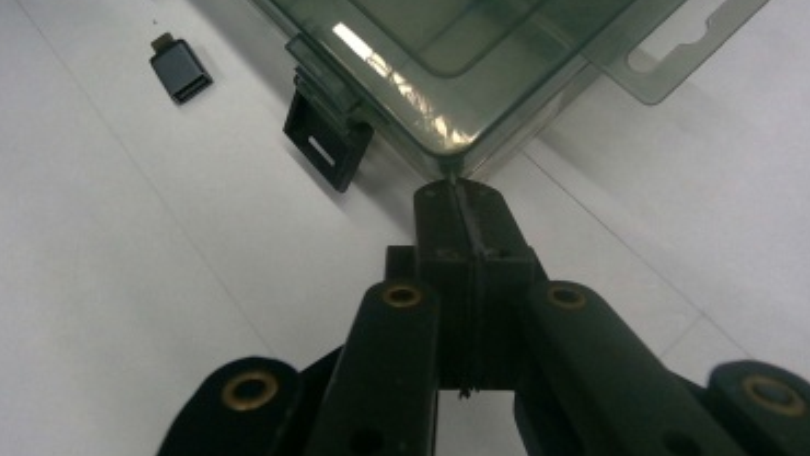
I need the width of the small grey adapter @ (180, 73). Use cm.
1.5 cm.
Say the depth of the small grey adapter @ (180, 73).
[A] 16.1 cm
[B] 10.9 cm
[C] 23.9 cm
[A] 16.1 cm
